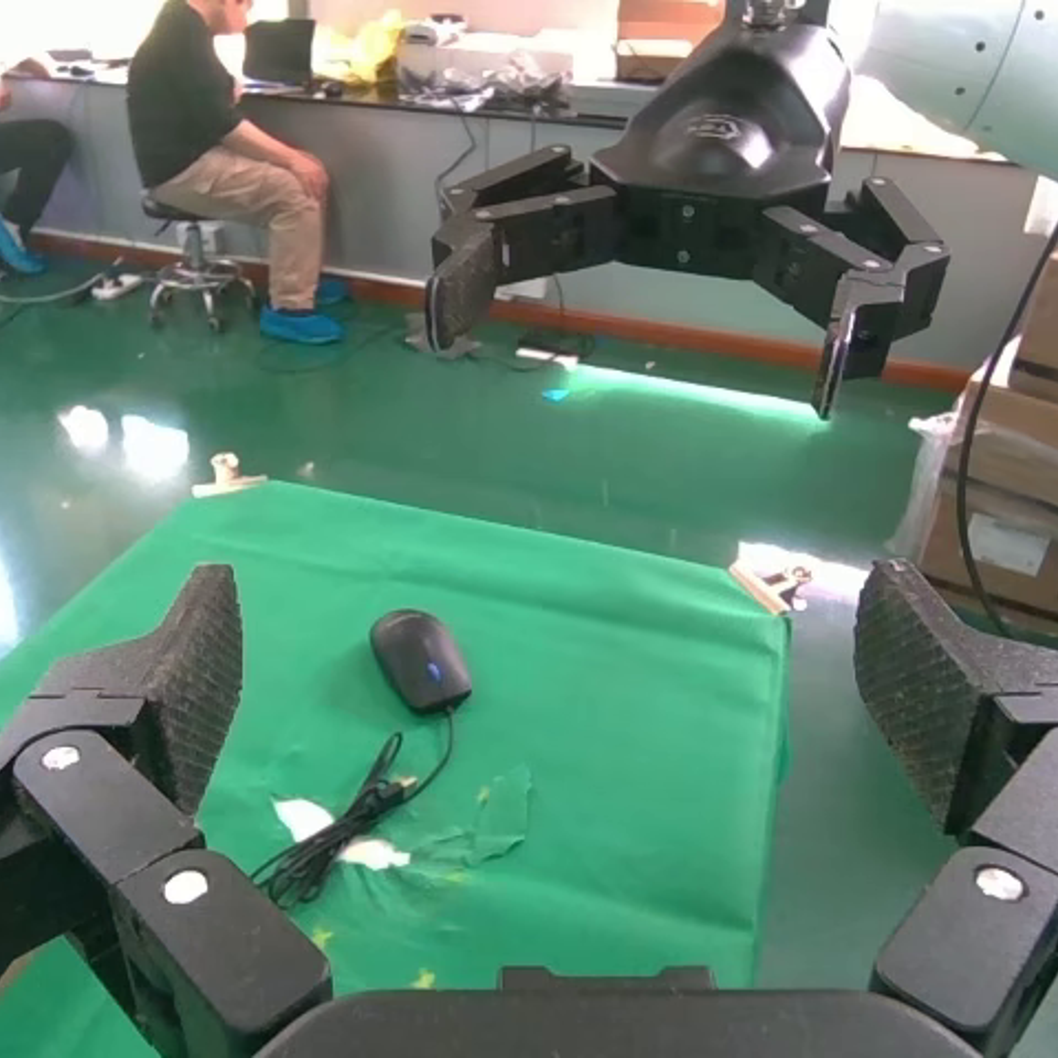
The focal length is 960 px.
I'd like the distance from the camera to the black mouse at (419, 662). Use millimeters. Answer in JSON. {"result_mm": 736}
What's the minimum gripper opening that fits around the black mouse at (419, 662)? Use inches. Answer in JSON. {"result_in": 2.4}
